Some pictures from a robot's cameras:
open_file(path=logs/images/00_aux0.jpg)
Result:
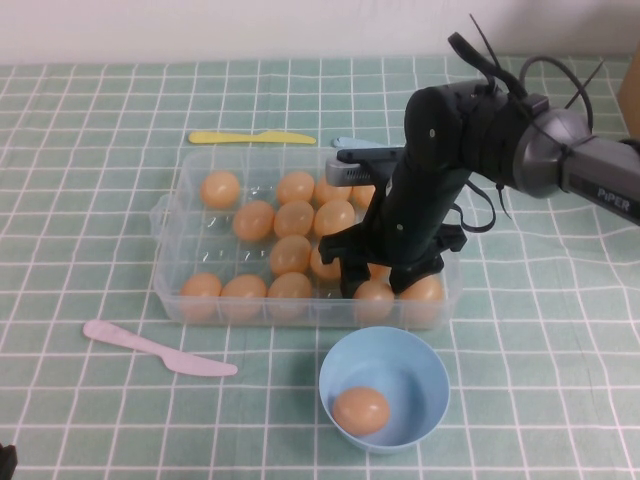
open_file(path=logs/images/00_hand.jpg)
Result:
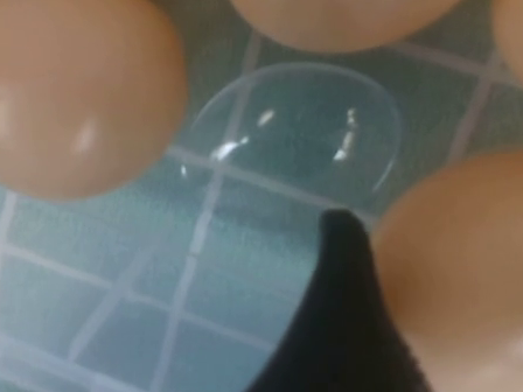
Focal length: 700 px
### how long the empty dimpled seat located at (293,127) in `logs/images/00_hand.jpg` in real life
1.7 inches

